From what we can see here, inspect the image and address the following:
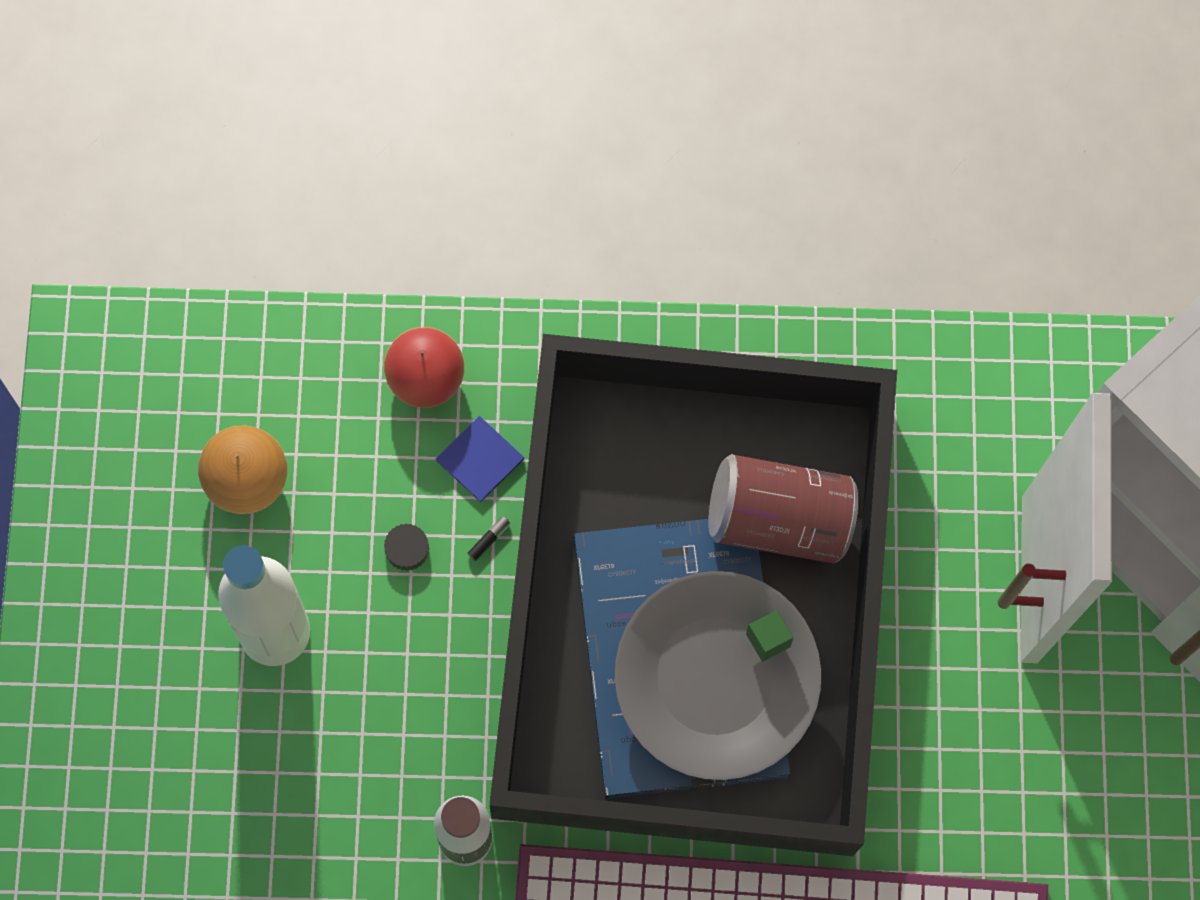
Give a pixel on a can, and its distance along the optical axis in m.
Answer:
(783, 509), 2.063 m

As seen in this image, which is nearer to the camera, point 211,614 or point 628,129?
point 211,614

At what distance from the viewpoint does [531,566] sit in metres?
2.06

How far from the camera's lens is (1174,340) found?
1.90 metres

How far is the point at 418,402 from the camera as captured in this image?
2141mm

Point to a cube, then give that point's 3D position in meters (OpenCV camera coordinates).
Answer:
(769,635), at (0.138, 0.151, 2.050)

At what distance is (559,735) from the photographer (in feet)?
6.88

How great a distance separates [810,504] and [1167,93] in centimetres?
122.0

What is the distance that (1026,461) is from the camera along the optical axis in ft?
7.14

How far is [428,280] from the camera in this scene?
117.12 inches

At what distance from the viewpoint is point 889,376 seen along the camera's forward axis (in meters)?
2.12

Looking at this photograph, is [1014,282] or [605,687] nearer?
[605,687]

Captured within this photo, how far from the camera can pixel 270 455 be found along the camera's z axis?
2.10 meters

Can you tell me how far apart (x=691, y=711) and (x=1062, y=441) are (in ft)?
1.23

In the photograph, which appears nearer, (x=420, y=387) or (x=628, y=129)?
(x=420, y=387)

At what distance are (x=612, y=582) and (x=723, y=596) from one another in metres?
0.10

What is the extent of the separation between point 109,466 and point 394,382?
0.26 m

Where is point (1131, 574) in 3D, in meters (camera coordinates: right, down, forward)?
(0.450, 0.105, 2.133)

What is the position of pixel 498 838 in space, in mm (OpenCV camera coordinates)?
(-84, 320, 2076)
